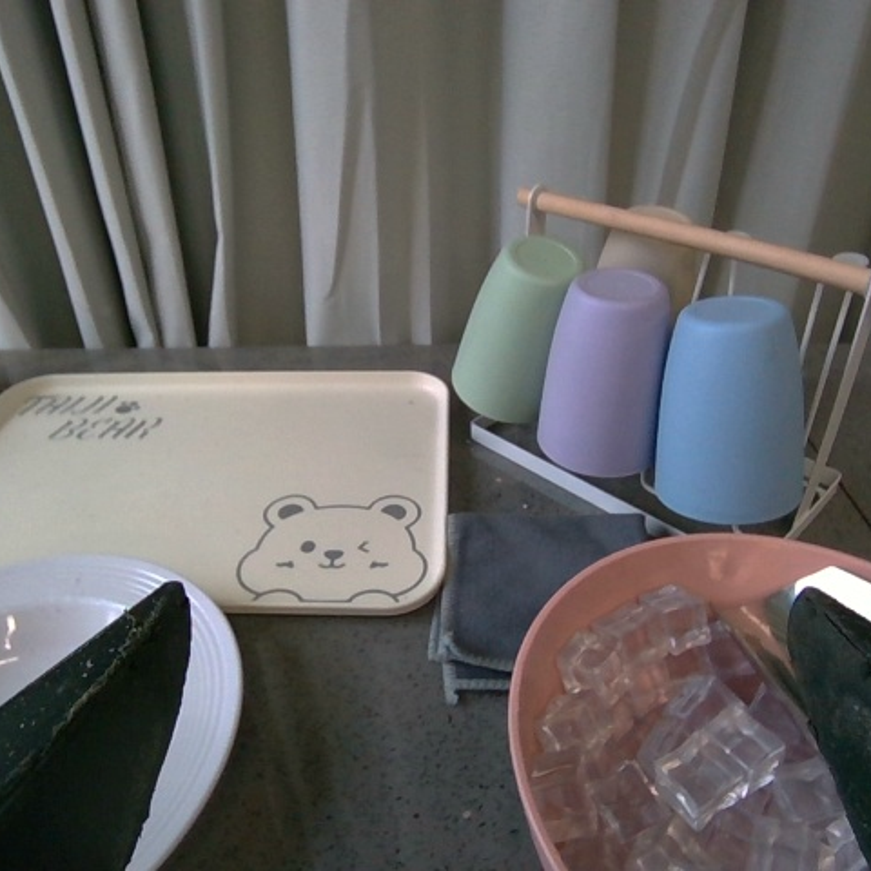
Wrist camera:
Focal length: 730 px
The straight-line distance between the gripper tips and the cup rack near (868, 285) is 34.9 centimeters.
The approach depth from the fingertips to the grey cloth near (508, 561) is about 25.7 centimeters.
Laterally, the grey cloth lies away from the gripper tips by 3.7 centimeters right.
